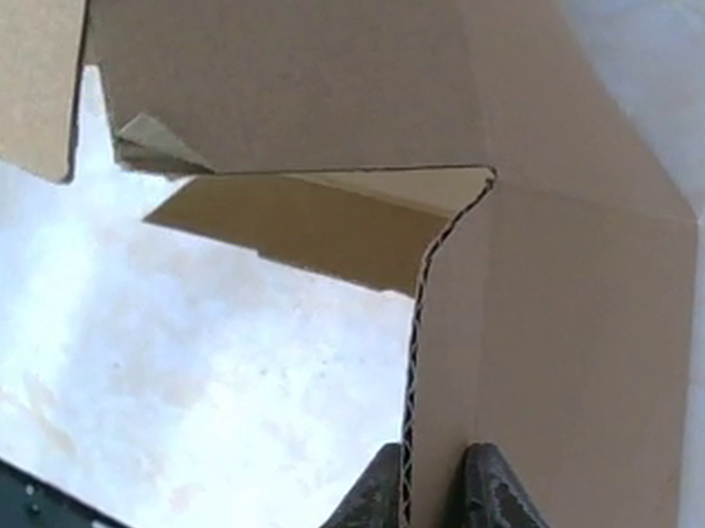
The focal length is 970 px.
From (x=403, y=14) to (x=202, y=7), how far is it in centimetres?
2.9

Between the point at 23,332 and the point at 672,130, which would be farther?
the point at 23,332

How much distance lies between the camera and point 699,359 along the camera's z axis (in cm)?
38.8

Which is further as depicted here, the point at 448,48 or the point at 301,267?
the point at 301,267

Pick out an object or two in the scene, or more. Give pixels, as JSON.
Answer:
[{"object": "standing panel", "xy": [569, 294]}]

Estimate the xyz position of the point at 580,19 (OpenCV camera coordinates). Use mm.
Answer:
(95, -101, 398)

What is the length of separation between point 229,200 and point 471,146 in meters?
0.31

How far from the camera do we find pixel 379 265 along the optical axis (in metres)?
0.42

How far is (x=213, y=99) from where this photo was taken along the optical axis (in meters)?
0.13

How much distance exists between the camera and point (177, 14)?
12.8 centimetres

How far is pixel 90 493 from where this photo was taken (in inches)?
20.34

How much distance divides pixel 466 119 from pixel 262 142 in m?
0.03

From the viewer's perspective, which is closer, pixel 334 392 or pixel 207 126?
pixel 207 126

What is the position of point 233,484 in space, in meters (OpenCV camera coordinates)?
(-0.057, 0.109, 0.482)

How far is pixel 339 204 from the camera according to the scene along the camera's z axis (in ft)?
1.41

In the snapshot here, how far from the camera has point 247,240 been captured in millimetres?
449

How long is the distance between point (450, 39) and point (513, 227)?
0.109 feet

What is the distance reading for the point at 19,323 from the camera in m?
0.53
